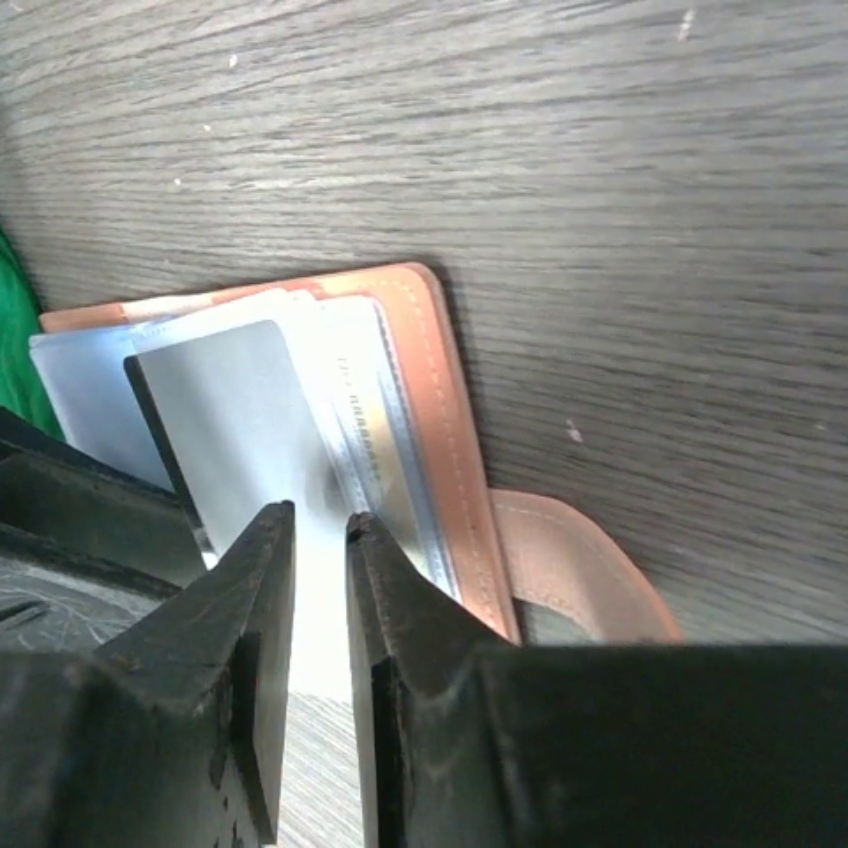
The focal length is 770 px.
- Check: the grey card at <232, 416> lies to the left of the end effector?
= Yes
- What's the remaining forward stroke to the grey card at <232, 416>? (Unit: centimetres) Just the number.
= 2.9
